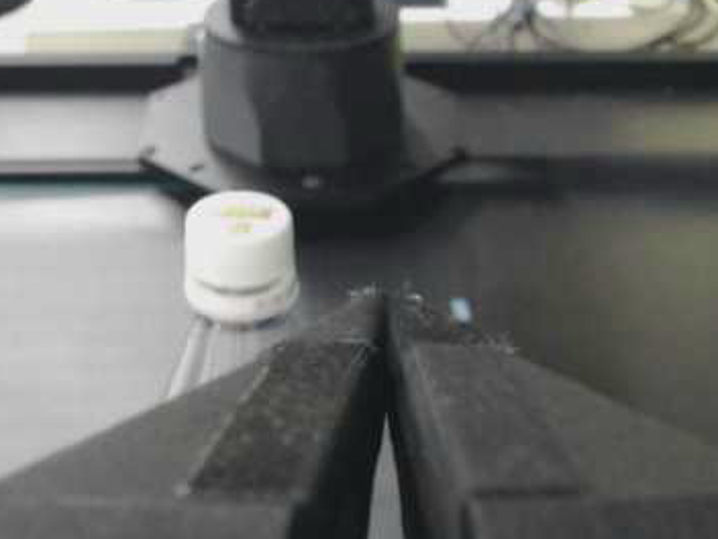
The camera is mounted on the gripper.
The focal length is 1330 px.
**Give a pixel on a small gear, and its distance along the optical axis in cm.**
I can't tell, because I don't see any small gear.

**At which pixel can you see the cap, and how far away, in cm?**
[237, 256], 37 centimetres

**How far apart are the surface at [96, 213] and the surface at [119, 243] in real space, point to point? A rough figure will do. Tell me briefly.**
approx 4 centimetres

